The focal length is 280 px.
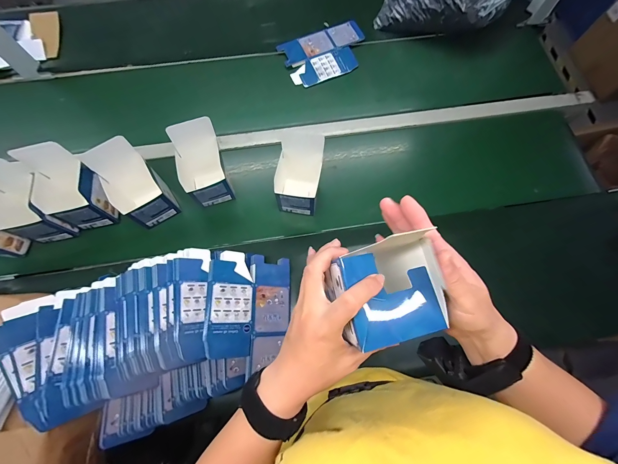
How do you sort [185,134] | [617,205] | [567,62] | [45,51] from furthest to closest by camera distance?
[567,62] → [45,51] → [617,205] → [185,134]

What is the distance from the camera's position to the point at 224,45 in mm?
867

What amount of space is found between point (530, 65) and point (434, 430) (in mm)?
1032

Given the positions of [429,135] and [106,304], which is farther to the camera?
[429,135]

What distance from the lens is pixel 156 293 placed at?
448 mm

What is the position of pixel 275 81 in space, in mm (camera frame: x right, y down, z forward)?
(-91, -403, 753)

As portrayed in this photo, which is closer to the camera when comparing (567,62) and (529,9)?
(529,9)

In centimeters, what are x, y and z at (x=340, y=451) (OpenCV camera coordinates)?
(2.3, 15.8, 20.2)

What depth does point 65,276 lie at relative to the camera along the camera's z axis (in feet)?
1.88

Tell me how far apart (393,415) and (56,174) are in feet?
2.32

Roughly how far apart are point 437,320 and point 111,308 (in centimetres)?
46.5

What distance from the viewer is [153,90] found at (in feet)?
2.46

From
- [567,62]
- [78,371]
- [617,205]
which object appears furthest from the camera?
[567,62]

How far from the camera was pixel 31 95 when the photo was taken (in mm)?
713

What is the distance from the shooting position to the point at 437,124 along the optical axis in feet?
2.23

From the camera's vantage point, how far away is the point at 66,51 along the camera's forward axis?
0.74 m

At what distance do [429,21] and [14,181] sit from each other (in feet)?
3.30

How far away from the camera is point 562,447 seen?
0.19 metres

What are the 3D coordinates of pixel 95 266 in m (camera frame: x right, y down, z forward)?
(-0.451, 0.074, 0.591)

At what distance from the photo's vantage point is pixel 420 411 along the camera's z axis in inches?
9.32

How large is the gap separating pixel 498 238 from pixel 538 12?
628mm

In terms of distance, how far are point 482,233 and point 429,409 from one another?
61.5 centimetres

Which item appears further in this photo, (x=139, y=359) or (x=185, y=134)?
(x=185, y=134)
